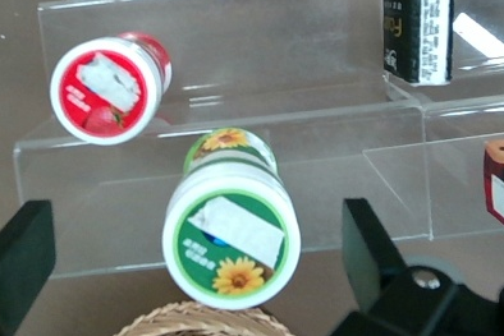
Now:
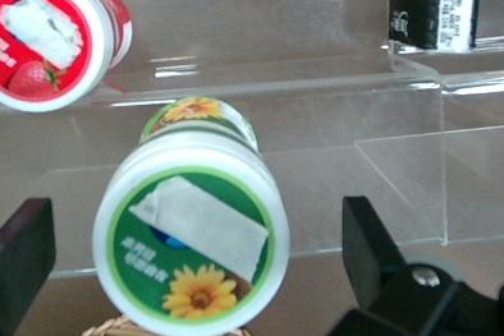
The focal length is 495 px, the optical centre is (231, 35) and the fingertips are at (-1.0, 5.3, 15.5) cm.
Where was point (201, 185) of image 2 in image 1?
[236, 202]
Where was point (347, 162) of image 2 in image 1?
[349, 176]
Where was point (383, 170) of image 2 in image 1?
[379, 178]
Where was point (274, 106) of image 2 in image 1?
[289, 133]
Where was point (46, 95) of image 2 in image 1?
[114, 132]
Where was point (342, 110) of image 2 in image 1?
[343, 134]
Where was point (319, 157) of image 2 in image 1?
[326, 172]
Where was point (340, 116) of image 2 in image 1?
[342, 139]
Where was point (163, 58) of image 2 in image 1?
[195, 89]
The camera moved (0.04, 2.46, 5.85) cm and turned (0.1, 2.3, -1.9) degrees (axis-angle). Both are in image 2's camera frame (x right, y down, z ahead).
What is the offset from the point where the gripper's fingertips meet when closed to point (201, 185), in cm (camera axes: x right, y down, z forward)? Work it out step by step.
Same point in image 1: (236, 202)
Lens distortion: small
Corrected for the turn = (236, 202) rotated by (-0.1, -2.3, 1.9) degrees = (211, 203)
Shift in y = 203 − 185 = 18 px
Pixels from centre = 203 − 35 = 168 px
Depth = (focal length × move down − pixels from centre × move ahead) / shift = (495 × 2.46 − 168 × 5.85) / 18 = (1217.7 − 982.8) / 18 = 234.9 / 18 = 13.1 cm
Right of the camera = (x − centre x) × depth / focal length = (201 − 231) × 13.1 / 495 = -0.8 cm
Down from the camera = (y − centre y) × depth / focal length = (185 − 35) × 13.1 / 495 = 4.0 cm
From the fingertips = (right, down, depth) − fingertips = (-0.8, 4.0, 13.1) − (-1.0, 5.3, 15.5) = (0.2, -1.3, -2.4) cm
Between the fingers? maybe
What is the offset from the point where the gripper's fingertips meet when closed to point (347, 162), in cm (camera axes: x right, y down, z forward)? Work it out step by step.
Same point in image 1: (349, 176)
Lens distortion: small
Corrected for the turn = (349, 176) rotated by (-0.1, -2.3, 1.9) degrees = (324, 179)
Shift in x = 324 − 347 = -23 px
Pixels from centre = 324 − 231 = 93 px
Depth = (focal length × move right − pixels from centre × move ahead) / shift = (495 × 0.04 − 93 × 5.85) / (-23) = (19.8 − 544.05) / (-23) = -524.25 / (-23) = 22.8 cm
Right of the camera = (x − centre x) × depth / focal length = (347 − 231) × 22.8 / 495 = 5.3 cm
Down from the camera = (y − centre y) × depth / focal length = (162 − 35) × 22.8 / 495 = 5.8 cm
From the fingertips = (right, down, depth) − fingertips = (5.3, 5.8, 22.8) − (-1.0, 5.3, 15.5) = (6.3, 0.5, 7.3) cm
Between the fingers? no
